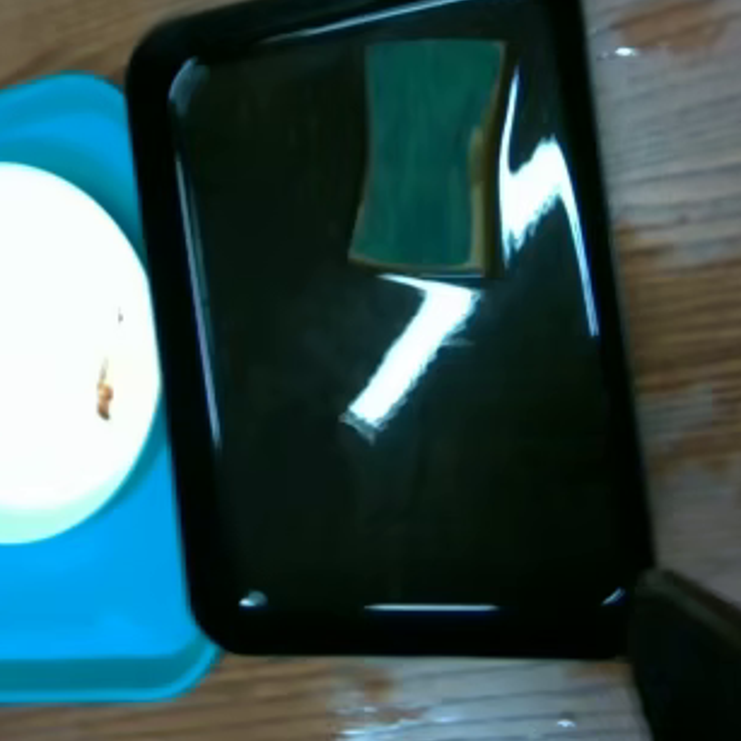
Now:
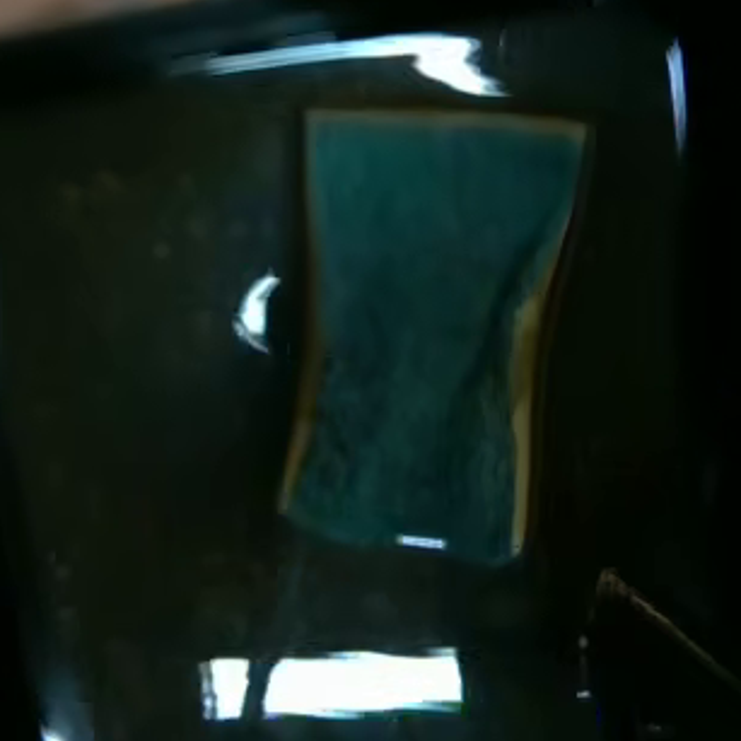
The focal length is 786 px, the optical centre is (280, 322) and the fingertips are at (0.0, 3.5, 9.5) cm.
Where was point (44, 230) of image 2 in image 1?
[233, 126]
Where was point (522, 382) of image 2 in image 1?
[475, 171]
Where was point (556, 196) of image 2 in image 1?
[489, 76]
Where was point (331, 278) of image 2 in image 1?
[376, 122]
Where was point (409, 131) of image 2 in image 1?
[412, 45]
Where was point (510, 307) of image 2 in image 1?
[466, 131]
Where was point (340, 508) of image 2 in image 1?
[379, 240]
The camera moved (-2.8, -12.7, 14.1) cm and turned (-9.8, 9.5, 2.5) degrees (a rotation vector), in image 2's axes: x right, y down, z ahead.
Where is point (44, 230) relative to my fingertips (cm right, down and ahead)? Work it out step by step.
Match in image 1: (233, 126)
Lens distortion: small
With the camera's turn undone = (233, 126) rotated by (9.8, -9.5, -2.5) degrees = (80, -27)
Parallax in y = -27 - 230 = -257 px
Pixels from centre = -27 - 322 = -349 px
Depth = (focal length * move down - pixels from centre * move ahead) / parallax = (786 * (-12.7) - (-349) * 14.1) / (-257) = (-9982.2 - (-4920.9)) / (-257) = -5061.3 / (-257) = 19.7 cm
Right of the camera = (x - centre x) * depth / focal length = (44 - 280) * 19.7 / 786 = -5.9 cm
Down from the camera = (y - centre y) * depth / focal length = (230 - 322) * 19.7 / 786 = -2.3 cm
Offset = (right, down, depth) - fingertips = (-5.9, -2.3, 19.7) - (0.0, 3.5, 9.5) = (-5.9, -5.8, 10.2) cm
Is that point where the fingertips would close? no
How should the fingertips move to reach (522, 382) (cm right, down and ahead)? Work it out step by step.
Match in image 1: (475, 171)
Lens distortion: small
With the camera's turn undone = (475, 171) rotated by (9.8, -9.5, -2.5) degrees = (337, 25)
Parallax in y = 25 - 382 = -357 px
Pixels from centre = 25 - 322 = -297 px
Depth = (focal length * move down - pixels from centre * move ahead) / parallax = (786 * (-12.7) - (-297) * 14.1) / (-357) = (-9982.2 - (-4187.7)) / (-357) = -5794.5 / (-357) = 16.2 cm
Right of the camera = (x - centre x) * depth / focal length = (522 - 280) * 16.2 / 786 = 5.0 cm
Down from the camera = (y - centre y) * depth / focal length = (382 - 322) * 16.2 / 786 = 1.2 cm
Offset = (right, down, depth) - fingertips = (5.0, 1.2, 16.2) - (0.0, 3.5, 9.5) = (5.0, -2.3, 6.7) cm
Is that point where the fingertips would close? no
